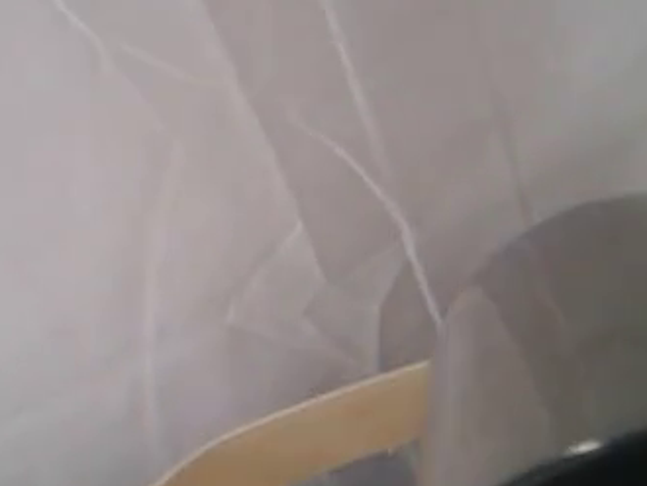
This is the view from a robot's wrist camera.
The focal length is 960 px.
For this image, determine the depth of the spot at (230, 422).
Around 460 mm.

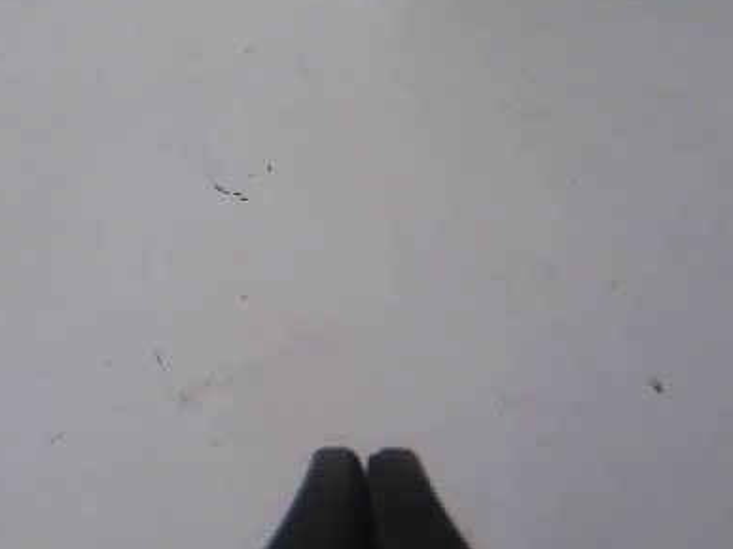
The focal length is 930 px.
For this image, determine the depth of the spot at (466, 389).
Around 256 mm.

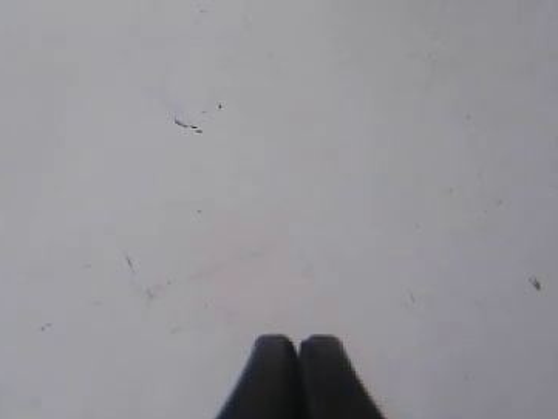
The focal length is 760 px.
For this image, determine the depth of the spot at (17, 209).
Around 292 mm.

